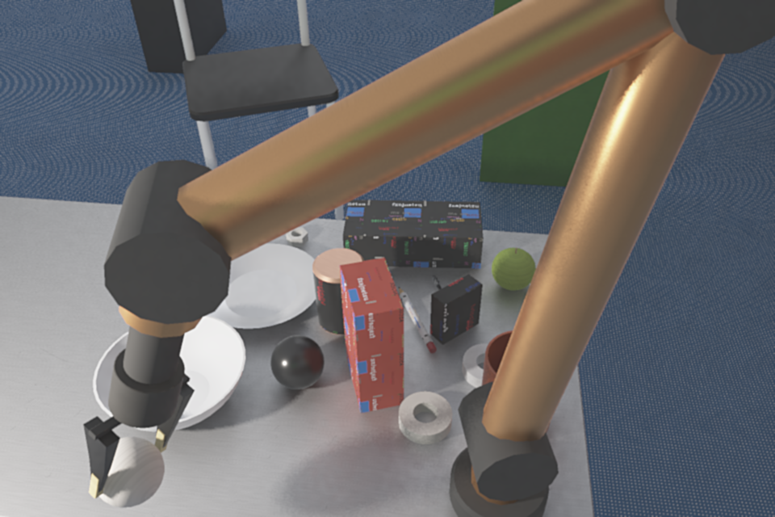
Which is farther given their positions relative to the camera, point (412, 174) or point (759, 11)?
point (412, 174)

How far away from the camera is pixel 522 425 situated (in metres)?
0.645

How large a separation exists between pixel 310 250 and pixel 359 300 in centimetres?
37.3

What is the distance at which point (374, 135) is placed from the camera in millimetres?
431

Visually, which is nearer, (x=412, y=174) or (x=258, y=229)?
(x=258, y=229)

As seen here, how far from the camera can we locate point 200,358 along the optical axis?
0.937 m

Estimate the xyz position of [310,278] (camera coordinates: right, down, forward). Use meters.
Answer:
(-0.122, 0.031, 1.057)

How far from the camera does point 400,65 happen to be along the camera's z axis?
3222mm

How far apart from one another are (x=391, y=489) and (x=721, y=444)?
3.632 ft

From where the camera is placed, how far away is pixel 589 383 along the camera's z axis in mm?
1709

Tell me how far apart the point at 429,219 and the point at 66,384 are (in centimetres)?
58.6

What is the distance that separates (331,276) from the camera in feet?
3.004

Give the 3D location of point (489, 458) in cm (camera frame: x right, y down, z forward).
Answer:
(10.1, 19.7, 66.1)

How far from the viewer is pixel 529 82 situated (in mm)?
416

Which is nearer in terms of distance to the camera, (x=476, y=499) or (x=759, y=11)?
(x=759, y=11)

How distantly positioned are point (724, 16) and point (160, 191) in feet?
1.242

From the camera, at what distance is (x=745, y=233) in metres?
2.177

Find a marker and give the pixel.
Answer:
(417, 321)
